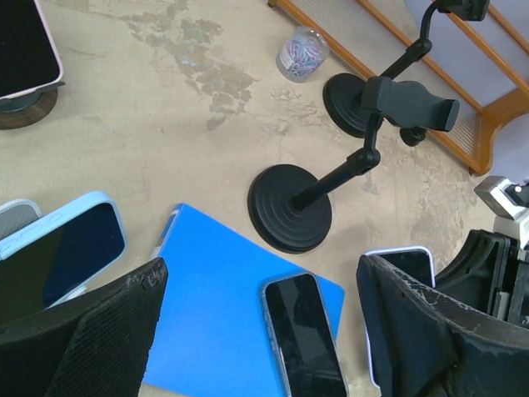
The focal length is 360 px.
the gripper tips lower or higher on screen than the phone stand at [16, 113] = lower
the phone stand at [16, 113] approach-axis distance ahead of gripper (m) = 0.191
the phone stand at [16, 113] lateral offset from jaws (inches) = left by 9.2
